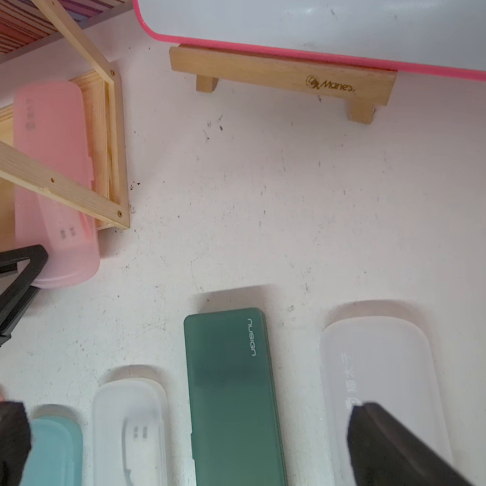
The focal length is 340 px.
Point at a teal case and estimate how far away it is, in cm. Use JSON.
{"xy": [237, 445], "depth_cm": 26.1}
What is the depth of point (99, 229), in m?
0.356
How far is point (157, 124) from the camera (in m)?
0.380
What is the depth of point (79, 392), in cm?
34.5
